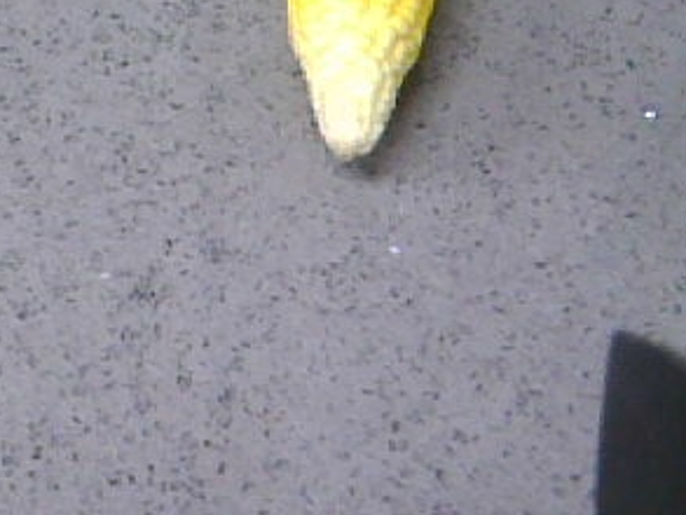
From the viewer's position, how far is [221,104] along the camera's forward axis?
328 millimetres

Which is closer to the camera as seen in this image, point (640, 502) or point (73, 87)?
point (640, 502)

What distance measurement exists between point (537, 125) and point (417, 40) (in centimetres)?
4.5

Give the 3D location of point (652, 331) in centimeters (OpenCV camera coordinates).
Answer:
(7.7, 1.8, 30.3)

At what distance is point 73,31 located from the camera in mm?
337

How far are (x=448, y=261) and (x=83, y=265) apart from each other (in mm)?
96

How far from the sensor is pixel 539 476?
28.3 cm

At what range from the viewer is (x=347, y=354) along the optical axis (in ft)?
0.964

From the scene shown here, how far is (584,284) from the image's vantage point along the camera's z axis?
1.012ft

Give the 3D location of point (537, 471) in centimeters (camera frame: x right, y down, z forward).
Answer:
(4.5, 5.0, 28.3)

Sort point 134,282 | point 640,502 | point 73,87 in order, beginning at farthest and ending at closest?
point 73,87
point 134,282
point 640,502

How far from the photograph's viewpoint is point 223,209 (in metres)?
0.311

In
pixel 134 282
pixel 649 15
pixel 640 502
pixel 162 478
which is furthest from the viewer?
pixel 649 15

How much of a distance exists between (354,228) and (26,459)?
10.3 cm

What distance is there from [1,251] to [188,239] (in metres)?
0.050

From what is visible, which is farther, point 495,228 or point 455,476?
point 495,228

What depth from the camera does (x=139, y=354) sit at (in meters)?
0.290

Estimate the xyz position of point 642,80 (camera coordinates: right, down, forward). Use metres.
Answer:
(0.087, -0.052, 0.342)

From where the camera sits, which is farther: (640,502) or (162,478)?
(162,478)

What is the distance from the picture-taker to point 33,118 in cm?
32.2

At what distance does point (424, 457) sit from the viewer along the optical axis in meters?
0.283

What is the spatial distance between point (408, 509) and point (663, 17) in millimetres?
172
